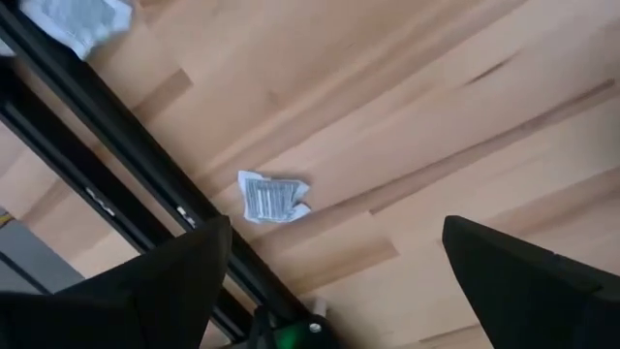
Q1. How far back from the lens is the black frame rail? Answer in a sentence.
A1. The estimated depth of the black frame rail from the camera is 8.3 inches.

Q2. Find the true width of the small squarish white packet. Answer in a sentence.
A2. The estimated width of the small squarish white packet is 1.8 inches.

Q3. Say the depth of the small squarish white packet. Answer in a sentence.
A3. The small squarish white packet is at a depth of 9.0 inches.

